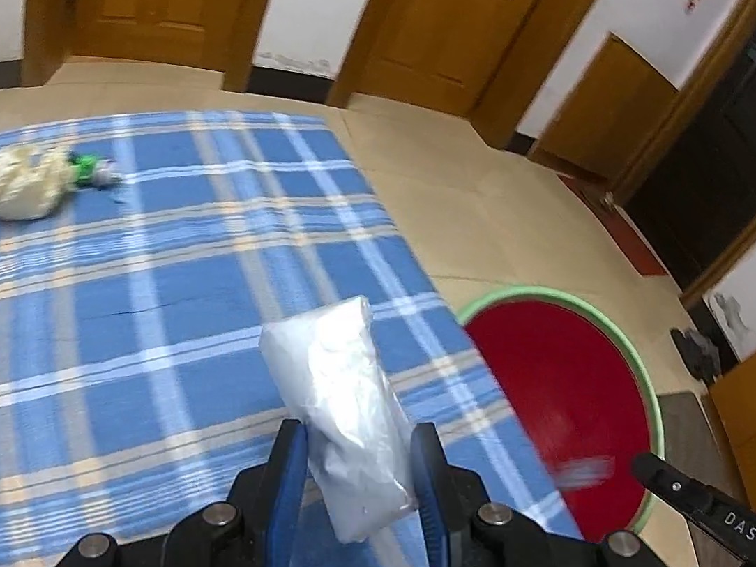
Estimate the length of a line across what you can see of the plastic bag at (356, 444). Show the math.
Real span ≈ 6.8 cm
Endpoints: (309, 312), (385, 525)
Apparent span = √((385 - 309)² + (525 - 312)²) = 226 px
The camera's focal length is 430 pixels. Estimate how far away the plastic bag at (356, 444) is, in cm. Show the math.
Distance = focal length · real span / apparent span = 430 · 6.8 / 226 = 12.9 cm
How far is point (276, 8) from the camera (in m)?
1.244
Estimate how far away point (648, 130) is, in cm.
198.2
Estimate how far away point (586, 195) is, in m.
2.139
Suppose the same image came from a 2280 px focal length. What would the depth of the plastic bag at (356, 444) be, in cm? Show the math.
Distance = focal length · real span / apparent span = 2280 · 6.8 / 226 = 68.6 cm
